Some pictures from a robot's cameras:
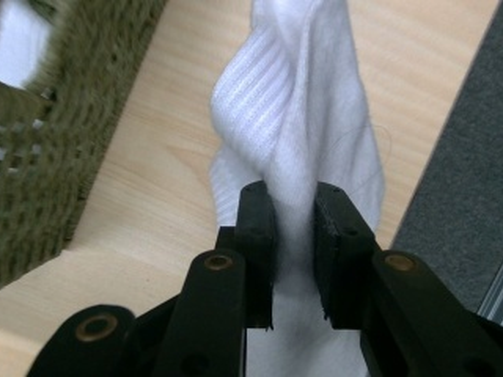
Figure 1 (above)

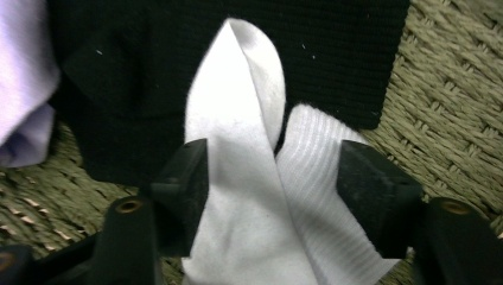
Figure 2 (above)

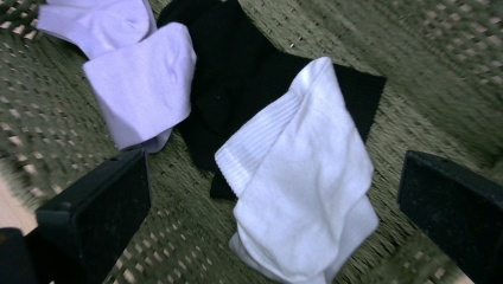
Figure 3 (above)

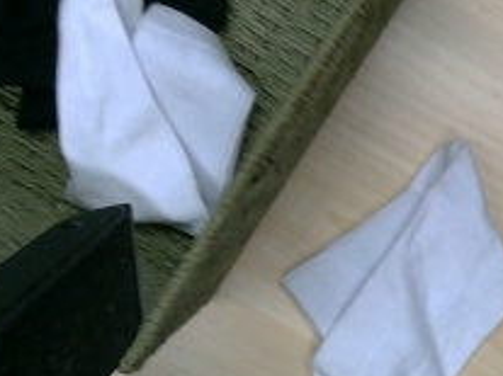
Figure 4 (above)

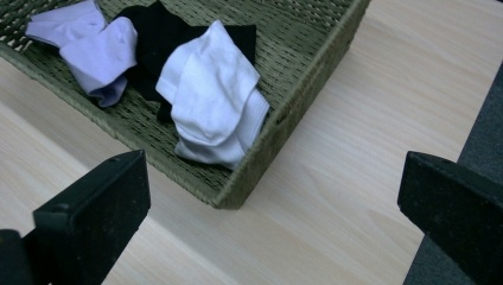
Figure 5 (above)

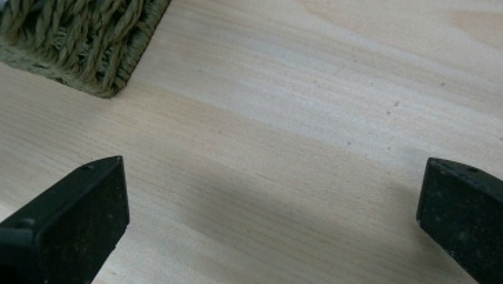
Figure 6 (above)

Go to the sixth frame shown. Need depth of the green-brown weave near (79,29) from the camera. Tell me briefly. The green-brown weave near (79,29) sits about 105 mm away.
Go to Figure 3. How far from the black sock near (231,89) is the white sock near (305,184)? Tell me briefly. Somewhere around 98 mm.
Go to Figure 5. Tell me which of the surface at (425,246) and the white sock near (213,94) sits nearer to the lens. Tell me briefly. That's the white sock near (213,94).
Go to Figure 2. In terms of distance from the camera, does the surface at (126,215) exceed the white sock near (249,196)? No.
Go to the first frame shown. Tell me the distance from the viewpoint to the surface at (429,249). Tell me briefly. Estimated at 829 mm.
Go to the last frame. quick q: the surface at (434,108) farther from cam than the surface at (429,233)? Yes.
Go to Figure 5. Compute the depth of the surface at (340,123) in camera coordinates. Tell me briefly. About 309 mm from the camera.
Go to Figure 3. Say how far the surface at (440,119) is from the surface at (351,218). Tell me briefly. About 114 mm apart.
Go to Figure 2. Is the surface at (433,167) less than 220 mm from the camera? Yes.
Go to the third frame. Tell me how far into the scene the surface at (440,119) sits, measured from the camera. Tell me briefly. I'd say 212 mm.
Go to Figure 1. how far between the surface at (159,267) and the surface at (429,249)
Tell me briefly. Best guess: 804 mm.
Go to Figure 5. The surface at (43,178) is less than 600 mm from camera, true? Yes.
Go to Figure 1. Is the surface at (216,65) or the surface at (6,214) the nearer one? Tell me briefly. The surface at (6,214), by the look of it.
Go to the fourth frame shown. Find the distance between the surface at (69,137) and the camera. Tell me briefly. Roughly 299 mm.
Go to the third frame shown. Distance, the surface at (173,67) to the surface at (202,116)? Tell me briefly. 45 mm
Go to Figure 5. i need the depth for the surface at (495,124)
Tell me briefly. I'd estimate 883 mm.
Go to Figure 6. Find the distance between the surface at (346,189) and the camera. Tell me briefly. The depth is 108 mm.
